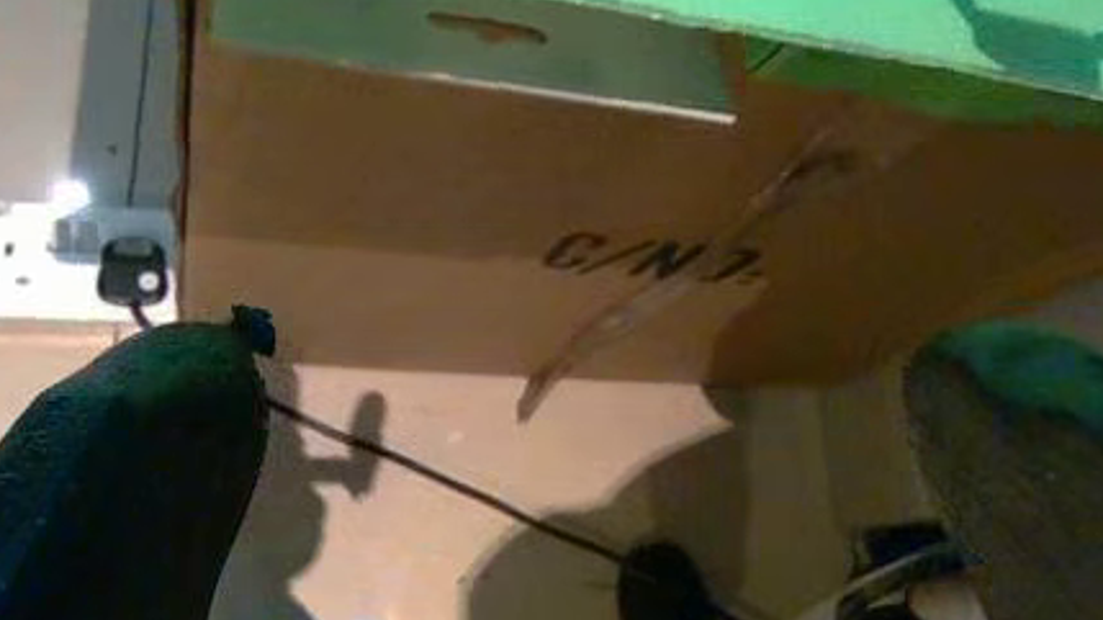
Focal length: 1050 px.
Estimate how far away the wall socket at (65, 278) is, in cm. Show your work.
Real span ≈ 7.6 cm
Edges: (64, 329), (68, 214)
Span in the image = sqrt((68 - 64)^2 + (329 - 214)^2) = 115 px
Depth = focal length * real span / span in the image = 1050 * 7.6 / 115 = 69.4 cm
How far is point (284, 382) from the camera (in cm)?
72.8
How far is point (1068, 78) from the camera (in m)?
0.215
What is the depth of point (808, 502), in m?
0.835
